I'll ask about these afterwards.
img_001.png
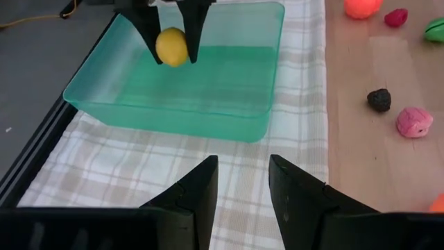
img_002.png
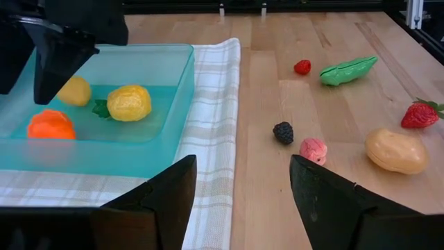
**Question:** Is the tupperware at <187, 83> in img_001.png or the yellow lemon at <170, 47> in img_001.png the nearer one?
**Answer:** The yellow lemon

